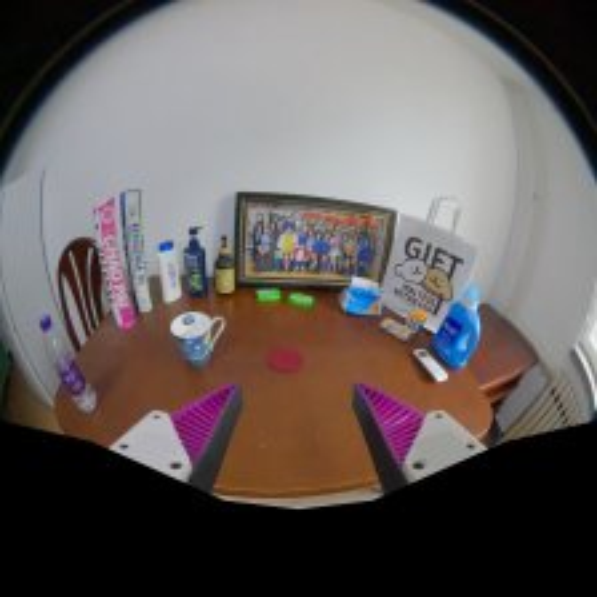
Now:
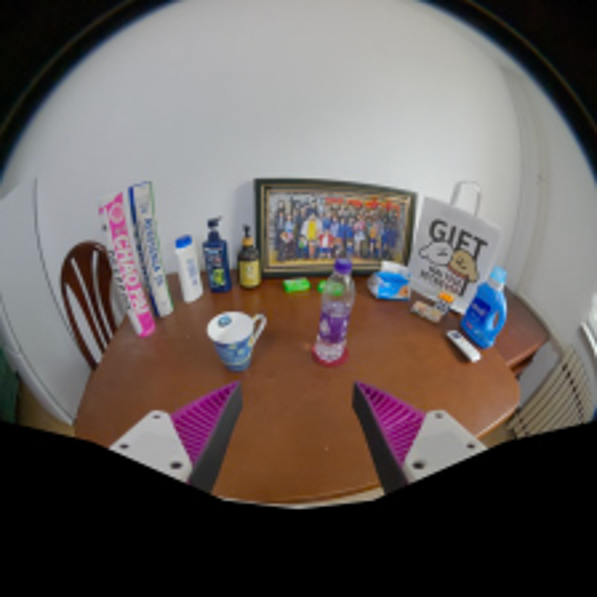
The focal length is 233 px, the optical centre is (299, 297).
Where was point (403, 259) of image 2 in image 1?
[379, 276]
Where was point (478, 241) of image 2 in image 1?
[454, 259]
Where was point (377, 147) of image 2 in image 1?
[358, 165]
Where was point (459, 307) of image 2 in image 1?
[432, 326]
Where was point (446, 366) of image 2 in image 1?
[407, 384]
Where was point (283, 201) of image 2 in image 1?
[262, 214]
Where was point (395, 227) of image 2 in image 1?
[373, 244]
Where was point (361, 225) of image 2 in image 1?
[336, 241]
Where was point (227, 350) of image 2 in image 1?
[185, 345]
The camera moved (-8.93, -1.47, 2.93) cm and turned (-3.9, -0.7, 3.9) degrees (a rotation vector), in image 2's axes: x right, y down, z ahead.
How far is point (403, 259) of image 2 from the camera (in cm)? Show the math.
Same point in image 1: (379, 276)
Lens distortion: too large to triangulate
Depth by eye ~ 87.6 cm
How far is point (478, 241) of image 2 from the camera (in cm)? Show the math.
Same point in image 1: (454, 259)
Lens distortion: too large to triangulate
Depth by eye ~ 56.3 cm
